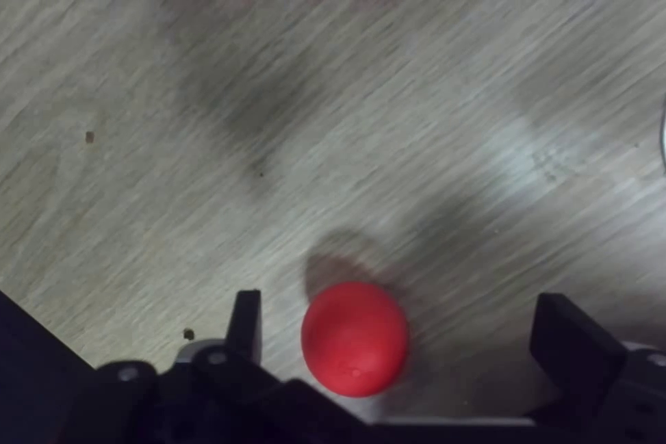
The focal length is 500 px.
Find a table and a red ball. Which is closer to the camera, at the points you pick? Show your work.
Table: pixel (143, 206), depth ~ 19.4 cm
Red ball: pixel (354, 338), depth ~ 16.8 cm
Compare the depths: 16.8 < 19.4
Answer: red ball
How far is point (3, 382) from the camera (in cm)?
114.6
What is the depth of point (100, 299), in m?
0.212
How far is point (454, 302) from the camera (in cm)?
20.0
